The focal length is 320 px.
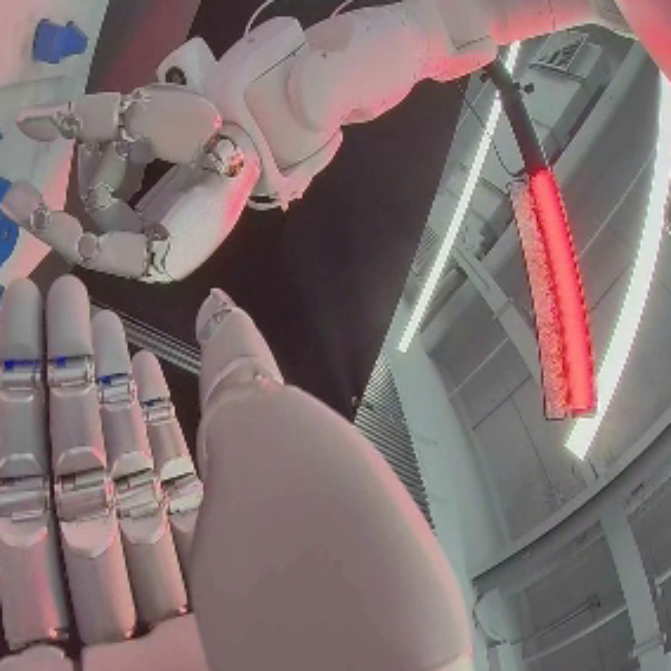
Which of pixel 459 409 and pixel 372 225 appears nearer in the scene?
pixel 372 225

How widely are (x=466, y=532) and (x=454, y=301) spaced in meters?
2.095

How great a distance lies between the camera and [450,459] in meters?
2.269

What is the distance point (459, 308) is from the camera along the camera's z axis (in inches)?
134.46

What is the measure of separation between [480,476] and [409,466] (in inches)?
46.82

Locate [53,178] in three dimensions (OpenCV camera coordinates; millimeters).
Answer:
(-260, -144, 221)

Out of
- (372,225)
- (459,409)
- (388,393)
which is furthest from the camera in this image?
(459,409)

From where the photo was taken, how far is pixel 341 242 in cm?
113.6

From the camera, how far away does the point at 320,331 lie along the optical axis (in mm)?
1254

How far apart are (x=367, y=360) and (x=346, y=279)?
1.070 feet

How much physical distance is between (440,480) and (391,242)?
1355 millimetres

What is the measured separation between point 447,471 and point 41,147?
7.798 ft

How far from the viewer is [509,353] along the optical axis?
2.797 m

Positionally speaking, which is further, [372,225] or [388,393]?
[388,393]

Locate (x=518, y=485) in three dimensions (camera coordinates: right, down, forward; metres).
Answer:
(1.574, 0.889, 2.372)

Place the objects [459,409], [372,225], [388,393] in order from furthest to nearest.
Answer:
[459,409], [388,393], [372,225]

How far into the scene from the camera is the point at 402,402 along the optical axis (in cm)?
223.5

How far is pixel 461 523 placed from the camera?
1887mm

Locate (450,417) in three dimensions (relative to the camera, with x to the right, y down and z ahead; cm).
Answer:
(103.9, 53.8, 277.7)

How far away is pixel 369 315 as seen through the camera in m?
1.305

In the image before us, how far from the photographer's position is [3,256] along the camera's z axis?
0.143 metres

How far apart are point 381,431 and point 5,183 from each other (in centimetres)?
181.5
